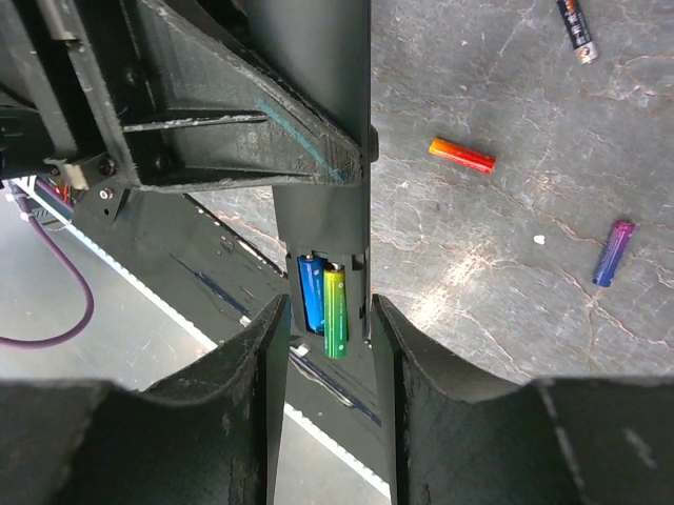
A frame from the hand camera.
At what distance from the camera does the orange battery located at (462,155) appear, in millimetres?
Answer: 266
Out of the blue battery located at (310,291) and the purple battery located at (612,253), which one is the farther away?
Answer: purple battery
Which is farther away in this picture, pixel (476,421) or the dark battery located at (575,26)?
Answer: dark battery located at (575,26)
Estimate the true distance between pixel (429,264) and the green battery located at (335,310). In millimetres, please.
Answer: 146
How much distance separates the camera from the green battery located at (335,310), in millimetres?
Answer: 182
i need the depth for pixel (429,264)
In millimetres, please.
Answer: 309
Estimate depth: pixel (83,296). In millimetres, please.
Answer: 467
